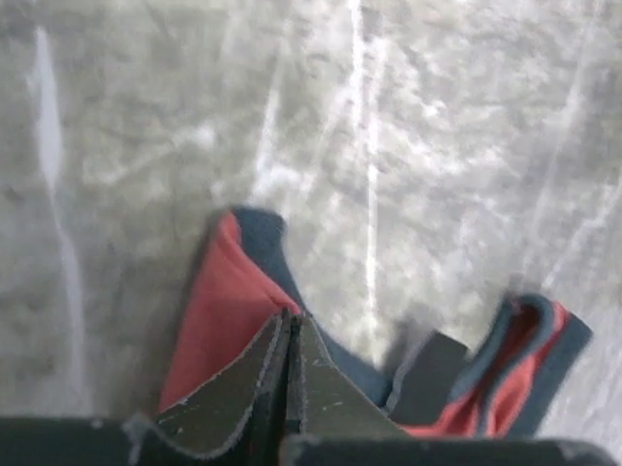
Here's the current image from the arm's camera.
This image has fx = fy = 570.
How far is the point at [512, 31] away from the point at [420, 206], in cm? 9.2
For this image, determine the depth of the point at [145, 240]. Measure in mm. 142
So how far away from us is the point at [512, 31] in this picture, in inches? 9.8
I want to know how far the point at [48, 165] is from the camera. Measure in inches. 4.8
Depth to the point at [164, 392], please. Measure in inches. 6.0
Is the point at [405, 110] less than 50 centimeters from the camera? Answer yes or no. Yes
